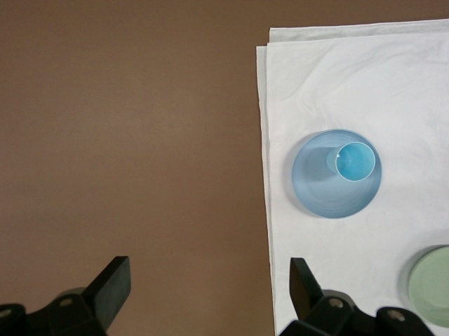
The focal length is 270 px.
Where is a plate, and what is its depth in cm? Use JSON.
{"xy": [318, 186], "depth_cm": 60.9}
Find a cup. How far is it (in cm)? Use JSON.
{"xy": [356, 160], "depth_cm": 57.0}
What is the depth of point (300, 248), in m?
0.633
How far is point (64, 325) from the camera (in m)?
0.090
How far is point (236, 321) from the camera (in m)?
0.663
